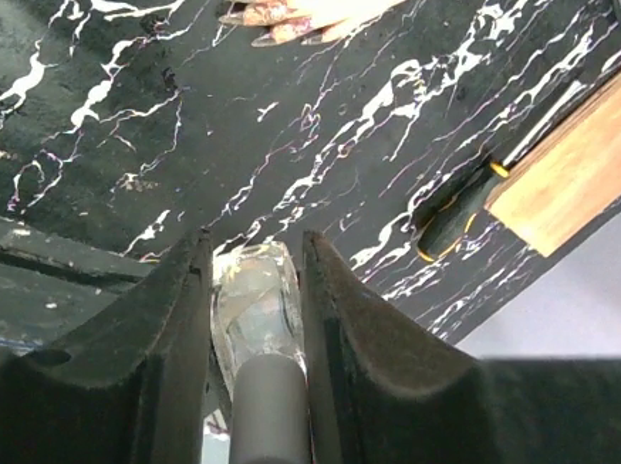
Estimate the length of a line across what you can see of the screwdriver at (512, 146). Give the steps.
Actual size ≈ 18.7 cm
Edge pixels: (420, 256), (566, 83)
Size in the image = √((566 − 420)² + (256 − 83)²) = 226 px
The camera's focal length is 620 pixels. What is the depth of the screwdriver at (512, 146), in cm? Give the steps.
Distance = focal length × actual size / size in the image = 620 × 18.7 / 226 = 51.3 cm
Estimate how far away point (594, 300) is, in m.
0.76
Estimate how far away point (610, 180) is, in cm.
64.6
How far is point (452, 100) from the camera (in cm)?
43.7
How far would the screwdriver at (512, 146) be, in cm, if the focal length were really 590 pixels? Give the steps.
Distance = focal length × actual size / size in the image = 590 × 18.7 / 226 = 48.8 cm
